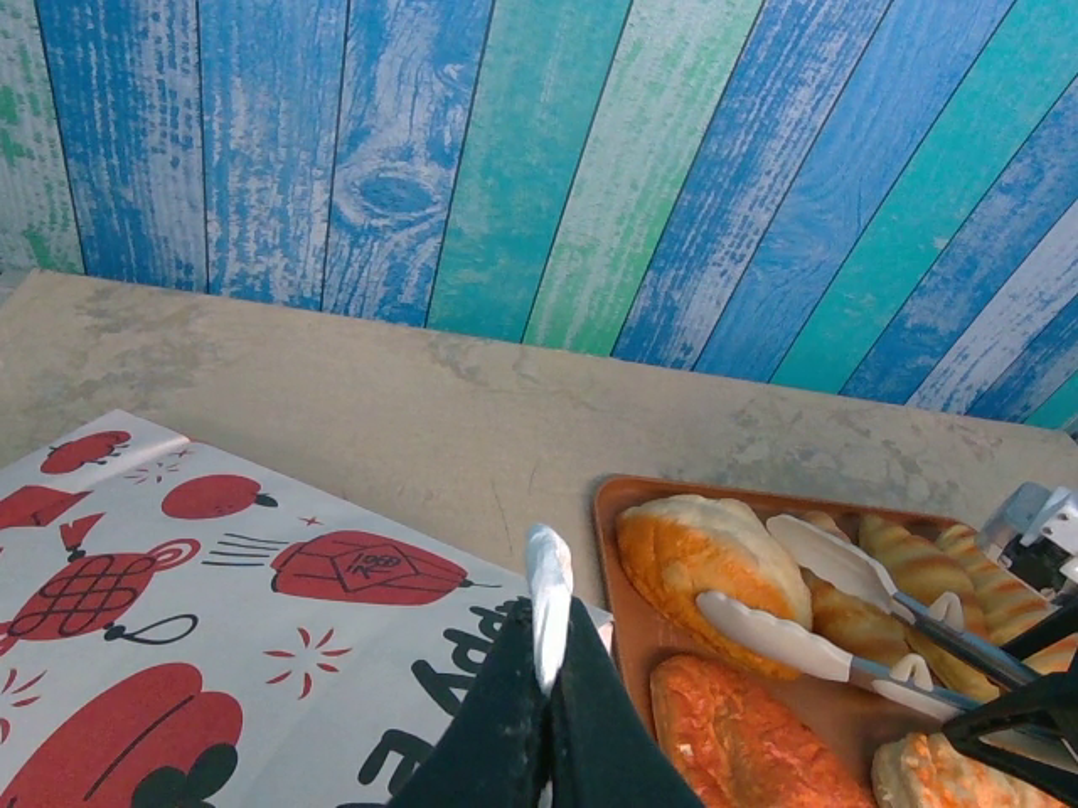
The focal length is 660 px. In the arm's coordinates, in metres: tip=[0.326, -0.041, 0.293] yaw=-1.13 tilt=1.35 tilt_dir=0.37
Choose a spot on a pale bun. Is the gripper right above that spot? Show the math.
Pale bun: pixel (699, 547)
Where the gripper would land: (546, 632)
Offset right in the picture ≈ 0.165 m
Offset up in the picture ≈ 0.211 m
Picture right, in the arm's axes = (cos(yaw), sin(yaw)) = (cos(-1.13), sin(-1.13)) = (0.427, -0.904)
Picture up, in the arm's axes = (-sin(yaw), cos(yaw)) = (0.904, 0.427)
Move = offset right × picture right + offset up × picture up = 0.165 × (0.427, -0.904) + 0.211 × (0.904, 0.427) = (0.261, -0.059) m
New position = tip + move = (0.326, -0.041) + (0.261, -0.059) = (0.587, -0.100) m
Distance to move = √(0.261² + (-0.059)²) = 0.268 m
Lined up (within 0.02 m)? 0.268 ≥ 0.02, so no
